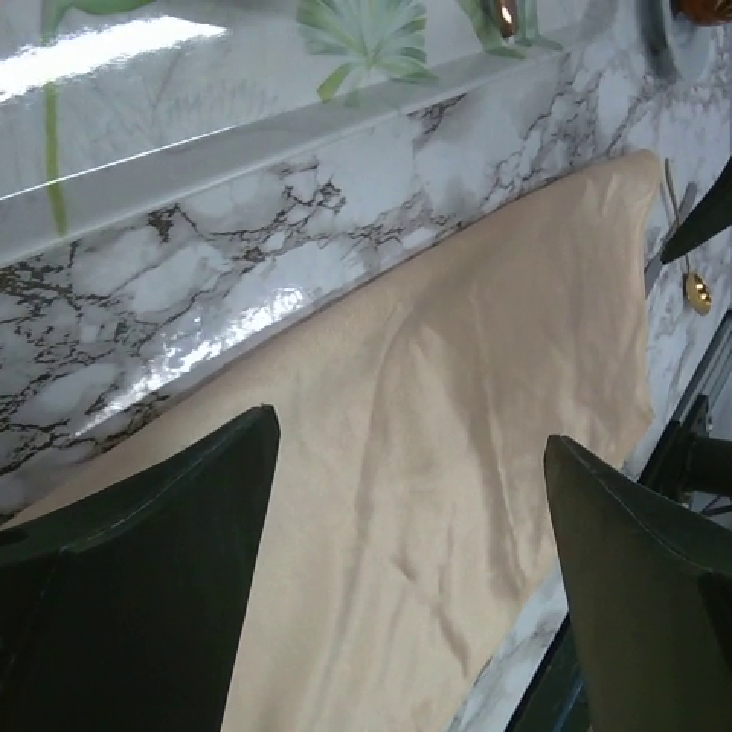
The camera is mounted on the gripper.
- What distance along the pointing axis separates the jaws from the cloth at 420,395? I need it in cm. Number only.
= 8.8
